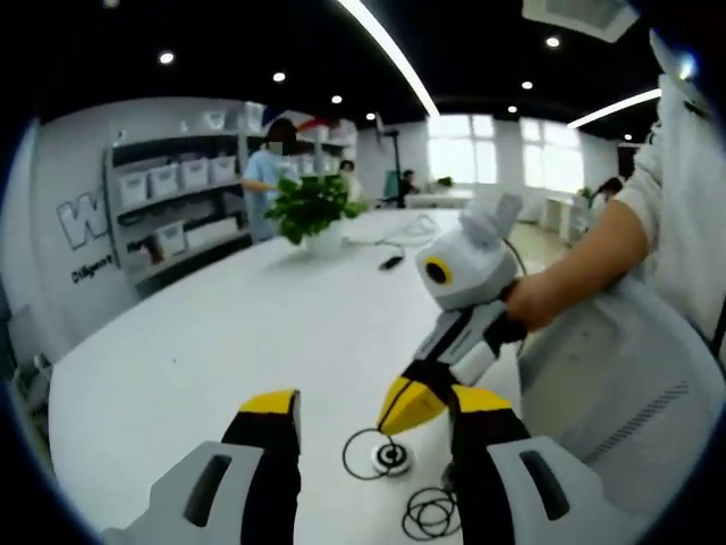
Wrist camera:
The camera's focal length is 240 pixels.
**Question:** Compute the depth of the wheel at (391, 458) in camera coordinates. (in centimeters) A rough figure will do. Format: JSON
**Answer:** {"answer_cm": 19}

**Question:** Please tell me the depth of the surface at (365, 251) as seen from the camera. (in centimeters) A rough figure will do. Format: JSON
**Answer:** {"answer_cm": 90}

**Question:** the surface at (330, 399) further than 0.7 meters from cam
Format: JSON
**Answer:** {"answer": false}

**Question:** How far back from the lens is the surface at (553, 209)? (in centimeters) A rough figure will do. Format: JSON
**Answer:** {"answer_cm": 353}

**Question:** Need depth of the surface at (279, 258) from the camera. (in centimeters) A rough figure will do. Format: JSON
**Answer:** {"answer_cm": 93}

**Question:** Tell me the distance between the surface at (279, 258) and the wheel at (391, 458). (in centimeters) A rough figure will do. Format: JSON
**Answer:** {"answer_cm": 88}

